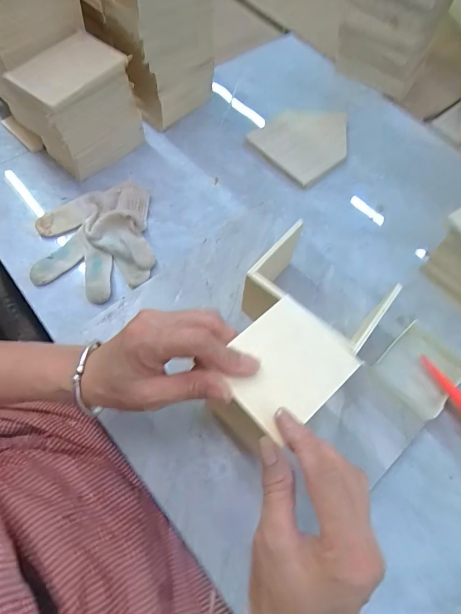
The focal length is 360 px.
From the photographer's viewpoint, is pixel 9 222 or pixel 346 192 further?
pixel 346 192

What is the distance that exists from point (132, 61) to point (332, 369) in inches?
16.25

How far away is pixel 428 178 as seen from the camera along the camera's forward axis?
50.9 cm

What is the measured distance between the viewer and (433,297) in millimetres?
421

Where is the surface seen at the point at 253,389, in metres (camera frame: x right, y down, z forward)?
(0.016, 0.056, 0.245)

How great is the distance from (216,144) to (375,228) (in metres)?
0.246

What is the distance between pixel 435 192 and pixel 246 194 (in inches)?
10.29

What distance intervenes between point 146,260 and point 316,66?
454 millimetres

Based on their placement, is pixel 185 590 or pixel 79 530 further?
pixel 185 590

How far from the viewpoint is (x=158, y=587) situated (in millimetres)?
318

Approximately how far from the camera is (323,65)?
59.0 cm

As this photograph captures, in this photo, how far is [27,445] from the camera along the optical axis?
0.350 meters

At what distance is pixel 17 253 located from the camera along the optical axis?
16.58 inches

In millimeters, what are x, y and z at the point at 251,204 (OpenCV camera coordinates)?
(27, -131, 465)

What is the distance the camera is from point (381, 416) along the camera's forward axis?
349mm

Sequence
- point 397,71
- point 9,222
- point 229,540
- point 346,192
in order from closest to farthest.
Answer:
1. point 229,540
2. point 9,222
3. point 346,192
4. point 397,71

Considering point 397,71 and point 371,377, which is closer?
point 371,377

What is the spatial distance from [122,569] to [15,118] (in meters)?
0.562

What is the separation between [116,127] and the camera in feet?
1.512

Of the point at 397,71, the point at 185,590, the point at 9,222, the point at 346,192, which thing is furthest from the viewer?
the point at 397,71

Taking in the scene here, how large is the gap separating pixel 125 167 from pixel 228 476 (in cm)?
41.0

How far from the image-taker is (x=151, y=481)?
316mm

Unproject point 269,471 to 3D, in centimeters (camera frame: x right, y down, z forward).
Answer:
(2.3, 10.0, 21.9)
